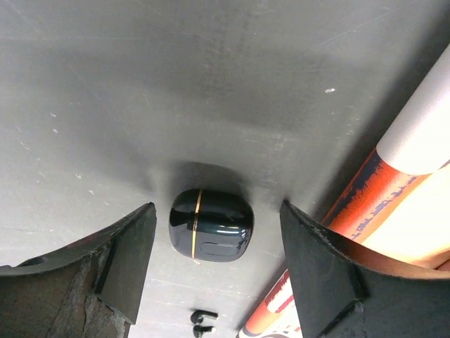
whats the distance gripper tips -> the glossy black charging case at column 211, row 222
(Unit: meters) Round it. Return JSON.

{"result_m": 0.02}

